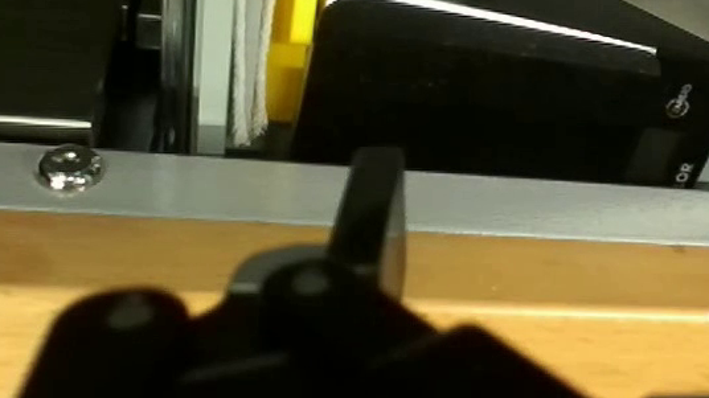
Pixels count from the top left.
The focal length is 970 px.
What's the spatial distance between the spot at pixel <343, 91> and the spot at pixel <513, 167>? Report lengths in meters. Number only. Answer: 0.086
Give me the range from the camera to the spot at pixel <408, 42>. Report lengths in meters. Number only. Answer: 0.394
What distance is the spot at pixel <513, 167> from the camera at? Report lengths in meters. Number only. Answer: 0.431
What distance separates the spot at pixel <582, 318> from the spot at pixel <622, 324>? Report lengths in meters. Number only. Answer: 0.016
